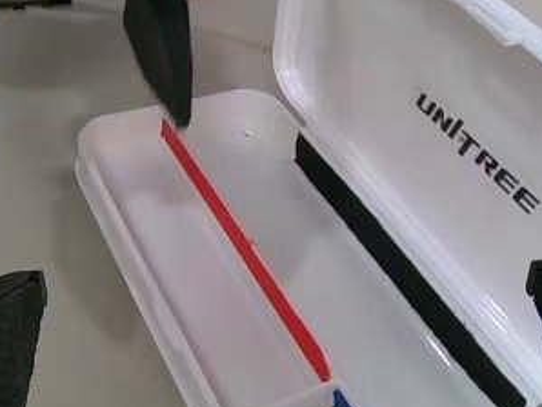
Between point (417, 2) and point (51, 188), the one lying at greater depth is point (51, 188).
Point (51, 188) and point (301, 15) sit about 12.2 centimeters from each other.
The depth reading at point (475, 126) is 22.3 centimeters.
